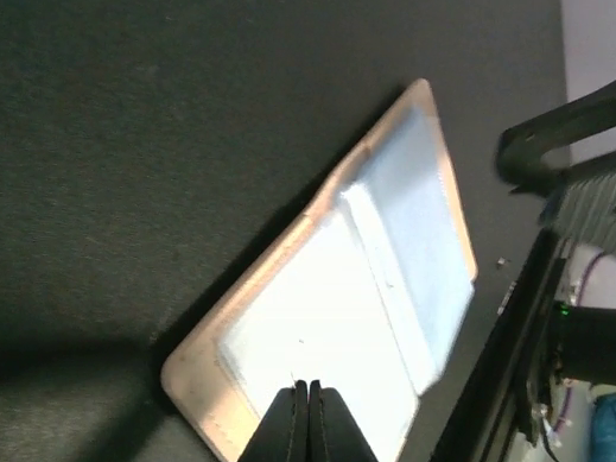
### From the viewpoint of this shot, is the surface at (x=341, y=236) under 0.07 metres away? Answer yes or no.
No.

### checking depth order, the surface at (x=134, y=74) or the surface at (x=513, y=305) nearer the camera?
The surface at (x=134, y=74).

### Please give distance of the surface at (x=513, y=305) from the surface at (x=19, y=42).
0.38 metres.

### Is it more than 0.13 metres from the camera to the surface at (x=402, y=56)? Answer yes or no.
Yes.

